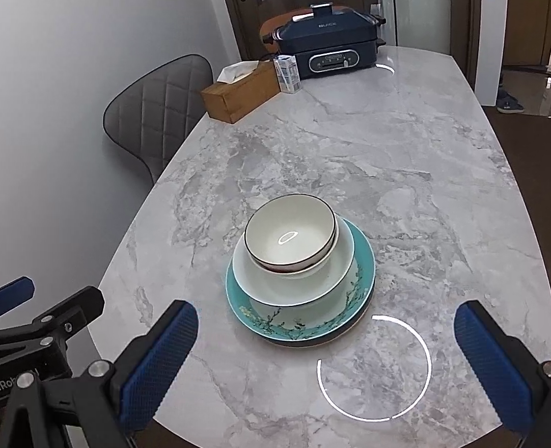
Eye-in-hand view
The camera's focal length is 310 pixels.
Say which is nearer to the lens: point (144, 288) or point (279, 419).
point (279, 419)
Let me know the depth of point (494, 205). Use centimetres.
43.4 centimeters
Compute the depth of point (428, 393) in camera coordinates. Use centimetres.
29.6 centimeters
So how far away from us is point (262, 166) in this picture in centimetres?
65.6 centimeters
